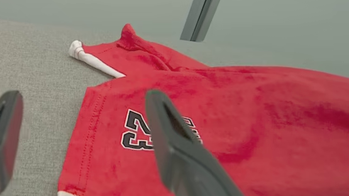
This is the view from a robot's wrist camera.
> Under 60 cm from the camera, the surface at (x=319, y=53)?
no
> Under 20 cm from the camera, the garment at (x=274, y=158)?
no
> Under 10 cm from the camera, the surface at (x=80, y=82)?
no
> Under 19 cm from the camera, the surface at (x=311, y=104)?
no
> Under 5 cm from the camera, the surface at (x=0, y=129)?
no
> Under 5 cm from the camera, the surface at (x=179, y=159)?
no
